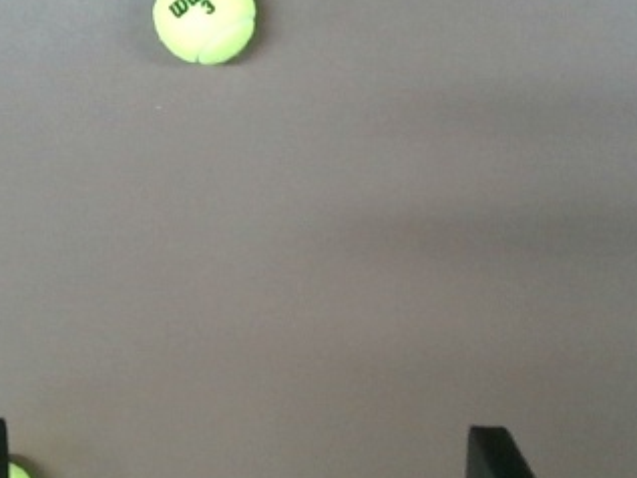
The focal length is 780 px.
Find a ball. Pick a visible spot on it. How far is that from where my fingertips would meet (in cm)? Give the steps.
Where the fingertips would meet: pixel (238, 469), depth ≈ 16.4 cm
Ball: pixel (203, 13), depth ≈ 50.9 cm
Forward = object depth − fingertip depth = 50.9 − 16.4 = 34.5 cm
Right of the fingertips ≈ -4.4 cm
Down from the fingertips ≈ -16.8 cm
Total distance = √(forward² + right² + down²) = √(34.5² + (-4.4)² + (-16.8)²) = 38.6 cm
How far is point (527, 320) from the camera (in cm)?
61.0
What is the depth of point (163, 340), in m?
0.62
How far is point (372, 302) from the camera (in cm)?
61.0
